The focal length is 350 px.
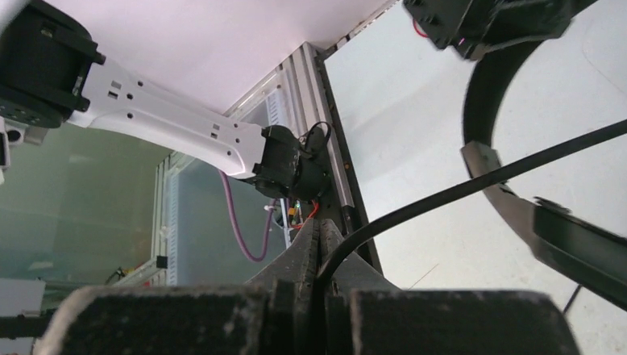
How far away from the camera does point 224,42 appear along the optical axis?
672mm

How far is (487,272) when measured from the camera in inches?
14.23

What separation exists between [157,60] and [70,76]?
0.400 m

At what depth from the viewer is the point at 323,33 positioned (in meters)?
0.688

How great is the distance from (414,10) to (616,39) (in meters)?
0.304

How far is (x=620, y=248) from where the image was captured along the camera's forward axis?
5.76 inches

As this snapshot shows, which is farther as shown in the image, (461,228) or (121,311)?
(461,228)

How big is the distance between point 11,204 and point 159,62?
3.564ft

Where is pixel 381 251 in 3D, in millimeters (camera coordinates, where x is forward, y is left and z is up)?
(452, -90, -97)

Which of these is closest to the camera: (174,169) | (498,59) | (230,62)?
(498,59)

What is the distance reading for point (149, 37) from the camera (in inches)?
25.06

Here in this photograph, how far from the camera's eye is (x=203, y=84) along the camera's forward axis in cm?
74.7

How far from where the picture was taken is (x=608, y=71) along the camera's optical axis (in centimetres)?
34.2

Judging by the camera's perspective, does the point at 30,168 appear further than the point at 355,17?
Yes

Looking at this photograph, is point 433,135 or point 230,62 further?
point 230,62

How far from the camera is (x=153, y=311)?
0.033 m

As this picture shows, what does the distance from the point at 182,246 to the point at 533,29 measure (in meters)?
0.769

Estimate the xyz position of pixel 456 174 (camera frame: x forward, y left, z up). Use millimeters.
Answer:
(416, -174, 3)

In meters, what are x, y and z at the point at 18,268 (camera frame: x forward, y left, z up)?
(1.658, 1.407, -0.433)

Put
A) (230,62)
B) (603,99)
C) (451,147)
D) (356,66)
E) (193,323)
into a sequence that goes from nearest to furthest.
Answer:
(193,323), (603,99), (451,147), (356,66), (230,62)

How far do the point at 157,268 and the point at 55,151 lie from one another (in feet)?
2.259

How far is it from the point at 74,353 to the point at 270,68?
0.758 metres

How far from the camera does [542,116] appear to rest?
37.0cm
